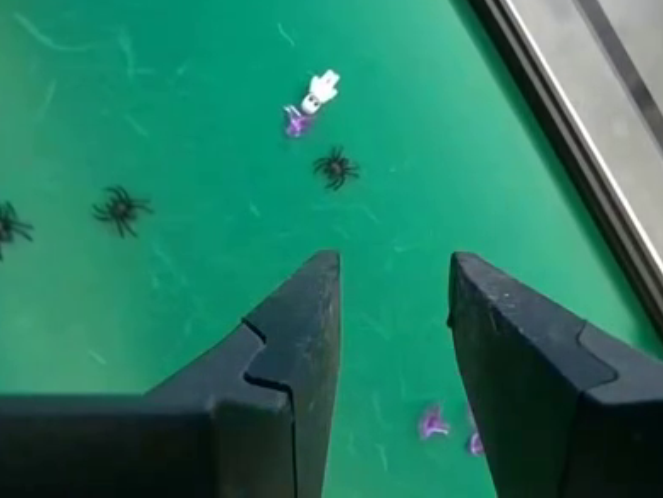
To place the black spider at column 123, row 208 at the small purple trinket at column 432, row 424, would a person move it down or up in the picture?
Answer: down
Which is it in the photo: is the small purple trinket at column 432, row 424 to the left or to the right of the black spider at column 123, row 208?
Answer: right
